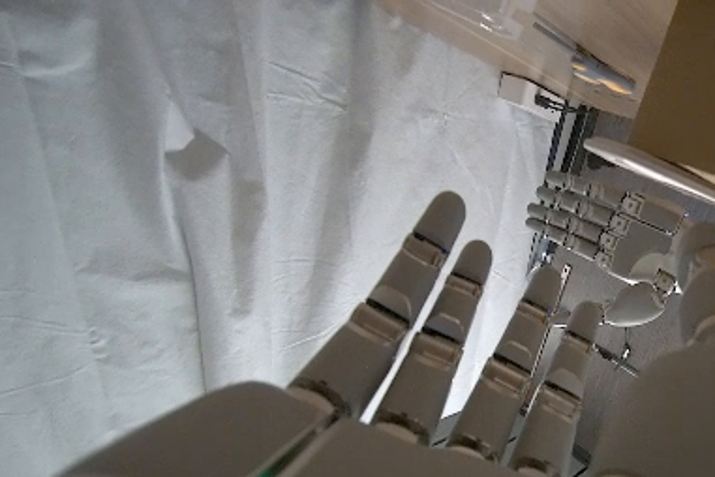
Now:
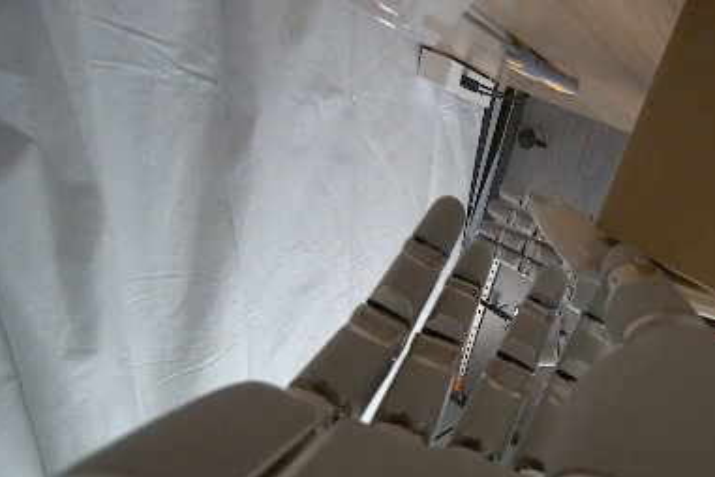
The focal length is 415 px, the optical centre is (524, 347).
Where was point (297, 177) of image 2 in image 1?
[398, 183]
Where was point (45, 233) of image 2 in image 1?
[228, 219]
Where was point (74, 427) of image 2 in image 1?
[229, 372]
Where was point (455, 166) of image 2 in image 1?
[527, 177]
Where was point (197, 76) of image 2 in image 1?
[332, 102]
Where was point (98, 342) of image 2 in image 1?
[252, 305]
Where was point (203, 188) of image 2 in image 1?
[330, 190]
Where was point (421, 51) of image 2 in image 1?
[502, 76]
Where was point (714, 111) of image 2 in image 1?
[703, 49]
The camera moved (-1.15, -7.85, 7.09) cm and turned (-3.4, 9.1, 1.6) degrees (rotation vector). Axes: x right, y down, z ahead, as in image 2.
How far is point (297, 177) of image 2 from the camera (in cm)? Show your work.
In image 1: (398, 183)
Lens distortion: small, but non-square pixels can throw off triangulation
Estimated depth: about 66.0 cm
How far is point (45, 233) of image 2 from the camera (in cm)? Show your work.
In image 1: (228, 219)
Lens distortion: small, but non-square pixels can throw off triangulation
Estimated depth: about 44.6 cm
